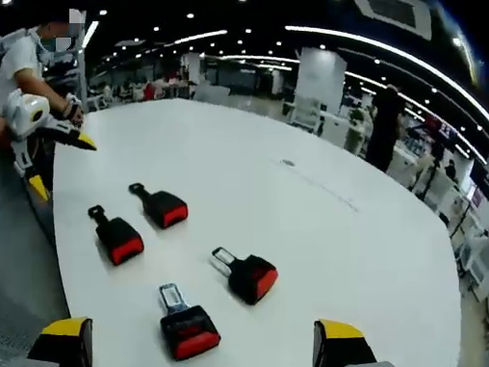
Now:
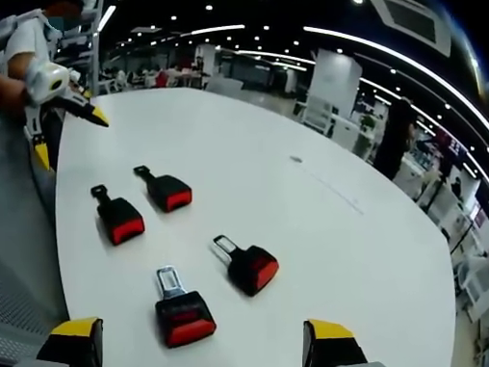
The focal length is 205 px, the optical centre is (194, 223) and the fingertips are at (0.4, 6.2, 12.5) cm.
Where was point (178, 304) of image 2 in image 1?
[182, 319]
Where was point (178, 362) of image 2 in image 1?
out of view
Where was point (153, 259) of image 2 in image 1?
[154, 277]
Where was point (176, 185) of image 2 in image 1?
[171, 201]
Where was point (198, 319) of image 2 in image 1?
[203, 332]
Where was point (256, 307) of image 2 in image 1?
[258, 316]
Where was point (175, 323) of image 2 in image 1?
[181, 337]
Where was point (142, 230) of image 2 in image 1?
[142, 249]
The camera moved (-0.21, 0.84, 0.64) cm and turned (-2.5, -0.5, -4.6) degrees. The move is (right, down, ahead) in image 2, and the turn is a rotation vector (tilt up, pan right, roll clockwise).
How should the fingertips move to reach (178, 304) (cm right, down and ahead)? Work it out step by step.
Match in image 1: (182, 319)
Lens distortion: small
Without the rotation = (182, 319) rotated by (2.5, 0.5, 4.6) degrees = (177, 307)
Parallax in y = 307 - 304 = 3 px, too small to triangulate
Estimated depth ~ 18.2 cm
Right of the camera ~ -1.5 cm
Down from the camera ~ 7.6 cm
Offset = (right, down, depth) - fingertips = (-1.5, 7.6, 18.2) - (0.4, 6.2, 12.5) = (-1.9, 1.4, 5.7) cm
If I closed now, would that point be between the fingertips? no
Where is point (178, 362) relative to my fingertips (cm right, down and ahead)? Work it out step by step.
Match in image 1: out of view, so can't triangulate
Estimated depth ~ 16.5 cm
Right of the camera ~ -1.6 cm
Down from the camera ~ 13.4 cm
Offset = (right, down, depth) - fingertips = (-1.6, 13.4, 16.5) - (0.4, 6.2, 12.5) = (-2.0, 7.2, 4.0) cm
If I closed now, would that point be between the fingertips? no
